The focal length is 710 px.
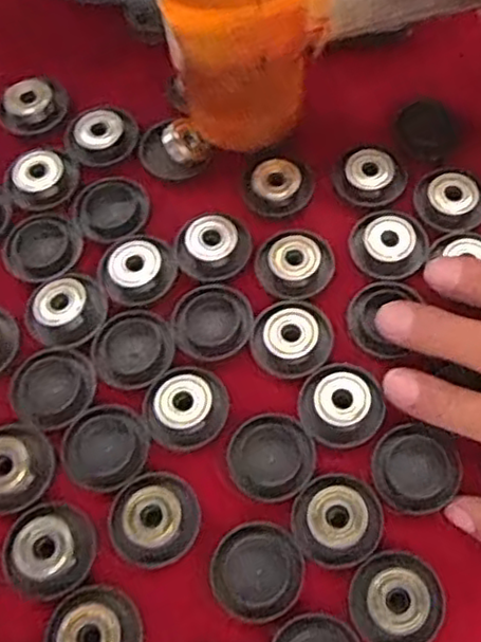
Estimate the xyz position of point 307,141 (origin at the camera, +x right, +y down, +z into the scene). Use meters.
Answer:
(0.031, -0.083, 0.324)

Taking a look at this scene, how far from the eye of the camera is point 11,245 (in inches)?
12.59

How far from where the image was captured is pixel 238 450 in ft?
0.904

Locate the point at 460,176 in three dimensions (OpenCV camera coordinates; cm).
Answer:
(9.9, -6.5, 31.0)

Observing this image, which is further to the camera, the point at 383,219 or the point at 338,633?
the point at 383,219

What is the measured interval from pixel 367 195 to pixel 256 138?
0.183 ft

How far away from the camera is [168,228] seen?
1.056 ft

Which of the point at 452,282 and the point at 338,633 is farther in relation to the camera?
the point at 452,282

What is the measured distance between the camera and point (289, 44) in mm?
269

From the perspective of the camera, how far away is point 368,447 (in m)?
0.271

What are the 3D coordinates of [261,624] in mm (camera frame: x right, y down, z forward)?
(8, 106, 250)

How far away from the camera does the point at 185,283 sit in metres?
0.308

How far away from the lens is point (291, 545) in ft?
0.851

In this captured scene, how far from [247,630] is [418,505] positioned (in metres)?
0.075

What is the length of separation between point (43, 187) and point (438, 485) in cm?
21.4

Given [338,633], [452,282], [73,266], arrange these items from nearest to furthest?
[338,633] < [452,282] < [73,266]

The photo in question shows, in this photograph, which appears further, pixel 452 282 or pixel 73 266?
pixel 73 266

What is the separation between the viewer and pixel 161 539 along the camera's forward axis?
10.22 inches

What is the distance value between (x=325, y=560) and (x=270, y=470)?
0.038m

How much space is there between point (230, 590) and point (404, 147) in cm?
20.4

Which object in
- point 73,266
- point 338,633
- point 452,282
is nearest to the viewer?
point 338,633

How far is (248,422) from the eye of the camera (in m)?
0.279

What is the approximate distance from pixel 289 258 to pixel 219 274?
31mm
